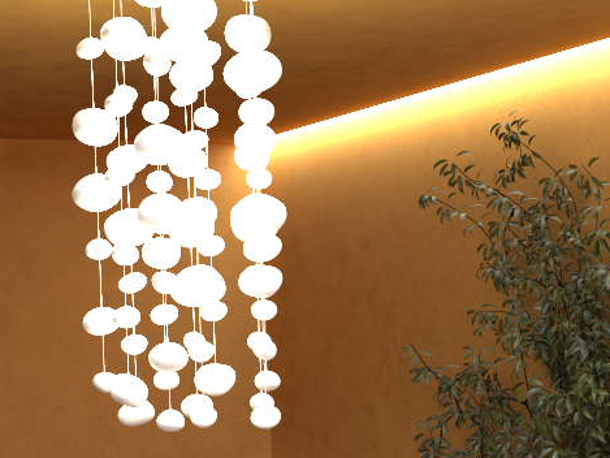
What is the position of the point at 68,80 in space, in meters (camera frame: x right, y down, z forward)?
(-1.22, -0.77, 5.93)

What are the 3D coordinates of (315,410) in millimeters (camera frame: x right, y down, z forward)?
(74, 1304, 8249)

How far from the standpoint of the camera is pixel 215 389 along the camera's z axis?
3429 millimetres

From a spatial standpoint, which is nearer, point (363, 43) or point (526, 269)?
point (363, 43)

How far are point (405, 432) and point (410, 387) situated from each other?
0.30 metres

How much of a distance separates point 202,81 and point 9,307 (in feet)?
16.3

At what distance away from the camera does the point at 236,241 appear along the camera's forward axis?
346 inches

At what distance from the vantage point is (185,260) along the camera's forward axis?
858cm

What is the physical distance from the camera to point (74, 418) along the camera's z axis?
26.4ft

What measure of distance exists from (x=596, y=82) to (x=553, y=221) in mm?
745

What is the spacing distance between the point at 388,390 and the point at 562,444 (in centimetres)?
202

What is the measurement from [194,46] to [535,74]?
10.4ft

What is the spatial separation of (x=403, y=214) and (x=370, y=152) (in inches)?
21.8

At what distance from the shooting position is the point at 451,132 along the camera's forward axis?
6863 millimetres

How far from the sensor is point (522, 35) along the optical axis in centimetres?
545

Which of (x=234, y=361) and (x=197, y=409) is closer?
(x=197, y=409)

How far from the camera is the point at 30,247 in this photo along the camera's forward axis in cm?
799

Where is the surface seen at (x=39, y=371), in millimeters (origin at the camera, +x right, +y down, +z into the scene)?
(-1863, 999, 7958)

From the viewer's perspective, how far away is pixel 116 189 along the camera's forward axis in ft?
11.0

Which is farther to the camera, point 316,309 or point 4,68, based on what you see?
point 316,309

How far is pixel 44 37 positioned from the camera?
4938mm

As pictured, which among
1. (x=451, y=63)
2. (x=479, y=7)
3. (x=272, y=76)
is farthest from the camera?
(x=451, y=63)

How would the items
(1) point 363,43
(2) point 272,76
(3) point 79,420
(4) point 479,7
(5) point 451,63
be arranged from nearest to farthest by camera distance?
(2) point 272,76 < (4) point 479,7 < (1) point 363,43 < (5) point 451,63 < (3) point 79,420
